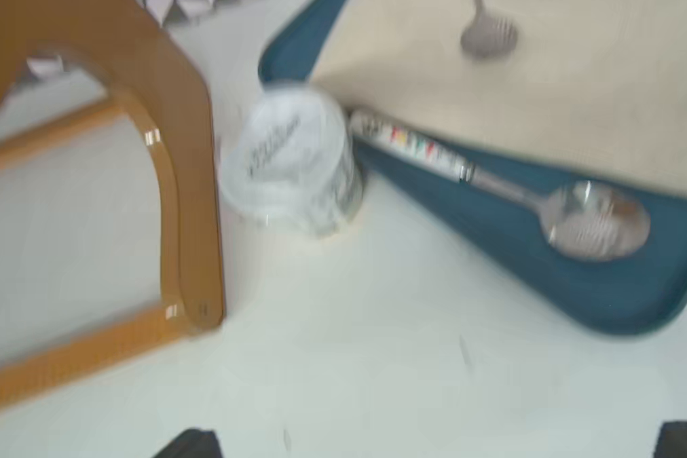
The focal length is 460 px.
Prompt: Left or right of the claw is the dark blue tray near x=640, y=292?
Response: Right

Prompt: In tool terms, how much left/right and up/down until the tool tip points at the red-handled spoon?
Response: Right: 5.4 centimetres, then up: 3.4 centimetres

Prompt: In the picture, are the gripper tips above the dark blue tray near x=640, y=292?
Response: No

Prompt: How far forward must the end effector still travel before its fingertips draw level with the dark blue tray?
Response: 10.9 centimetres

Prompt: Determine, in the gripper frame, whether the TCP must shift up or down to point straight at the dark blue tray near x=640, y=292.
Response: Down

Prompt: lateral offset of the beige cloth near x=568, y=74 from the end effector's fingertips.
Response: Right: 9.7 centimetres

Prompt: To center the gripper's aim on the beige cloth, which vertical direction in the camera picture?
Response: Up

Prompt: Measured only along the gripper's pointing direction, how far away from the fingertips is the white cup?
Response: 14.4 centimetres

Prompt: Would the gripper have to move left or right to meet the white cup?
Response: Left

